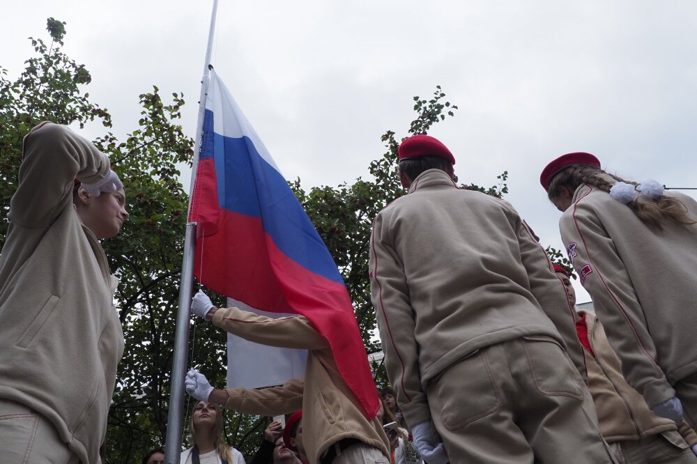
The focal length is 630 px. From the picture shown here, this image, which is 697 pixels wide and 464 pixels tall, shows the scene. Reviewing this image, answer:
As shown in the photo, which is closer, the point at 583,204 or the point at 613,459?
the point at 613,459

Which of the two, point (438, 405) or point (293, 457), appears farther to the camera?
point (293, 457)

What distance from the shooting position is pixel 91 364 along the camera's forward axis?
227 centimetres

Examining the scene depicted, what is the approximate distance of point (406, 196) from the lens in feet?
10.5

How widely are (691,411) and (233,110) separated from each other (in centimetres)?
371

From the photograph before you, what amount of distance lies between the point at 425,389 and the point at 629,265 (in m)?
1.26

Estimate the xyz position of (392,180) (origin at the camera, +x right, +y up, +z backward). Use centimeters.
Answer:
(63, 74, -899)

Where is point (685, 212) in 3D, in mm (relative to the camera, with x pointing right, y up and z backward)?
(1711, 97, -3223)

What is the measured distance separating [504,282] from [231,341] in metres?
2.59

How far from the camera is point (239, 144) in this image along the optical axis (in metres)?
4.88

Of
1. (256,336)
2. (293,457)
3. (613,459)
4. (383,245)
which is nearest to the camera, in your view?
(613,459)

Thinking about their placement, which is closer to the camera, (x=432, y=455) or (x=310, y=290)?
(x=432, y=455)

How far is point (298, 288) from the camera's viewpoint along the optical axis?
437 centimetres

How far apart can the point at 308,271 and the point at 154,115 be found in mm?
5711

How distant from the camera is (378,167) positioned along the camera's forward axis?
9102mm

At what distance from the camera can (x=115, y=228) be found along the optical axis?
2992mm

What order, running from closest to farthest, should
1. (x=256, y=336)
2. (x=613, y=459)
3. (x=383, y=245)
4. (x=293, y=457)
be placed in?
(x=613, y=459), (x=383, y=245), (x=256, y=336), (x=293, y=457)

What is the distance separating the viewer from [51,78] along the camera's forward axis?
9789mm

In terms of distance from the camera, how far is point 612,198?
3.35 metres

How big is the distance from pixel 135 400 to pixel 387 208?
19.5 ft

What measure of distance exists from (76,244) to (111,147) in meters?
6.68

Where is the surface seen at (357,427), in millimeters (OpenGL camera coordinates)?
(55, -1138, -3695)

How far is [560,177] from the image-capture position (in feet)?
12.4
